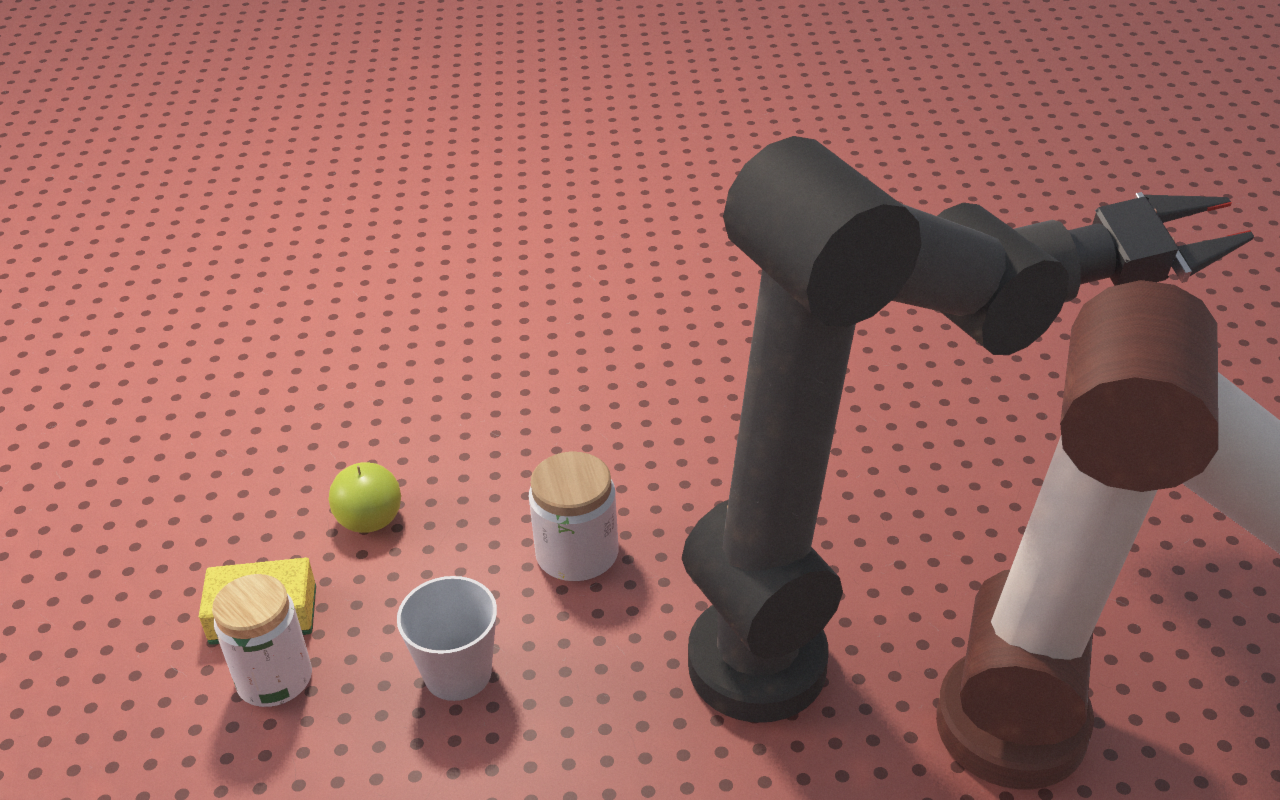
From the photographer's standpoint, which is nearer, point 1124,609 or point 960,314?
point 960,314

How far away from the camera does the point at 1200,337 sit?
2.971 ft

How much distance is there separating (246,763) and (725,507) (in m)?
0.467

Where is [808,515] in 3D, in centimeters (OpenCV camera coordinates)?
(13.3, 9.1, 109.4)

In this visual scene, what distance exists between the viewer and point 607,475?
1.297 metres

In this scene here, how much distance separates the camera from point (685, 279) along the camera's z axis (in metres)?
1.702

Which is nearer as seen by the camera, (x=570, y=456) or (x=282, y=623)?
(x=282, y=623)

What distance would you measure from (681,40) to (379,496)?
1097 millimetres

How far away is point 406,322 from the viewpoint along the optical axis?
1.653m

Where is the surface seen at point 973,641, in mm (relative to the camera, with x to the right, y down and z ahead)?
(270, 195, 1124)

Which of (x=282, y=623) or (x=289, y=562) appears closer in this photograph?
(x=282, y=623)

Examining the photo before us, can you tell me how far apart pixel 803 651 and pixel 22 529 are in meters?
0.800

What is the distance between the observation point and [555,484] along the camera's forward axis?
1.290 meters

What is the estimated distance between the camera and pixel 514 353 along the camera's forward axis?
5.260 ft

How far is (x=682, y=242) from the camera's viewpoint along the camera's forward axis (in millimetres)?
1761

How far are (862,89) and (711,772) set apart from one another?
119.2 cm

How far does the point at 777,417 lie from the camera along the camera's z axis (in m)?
1.025
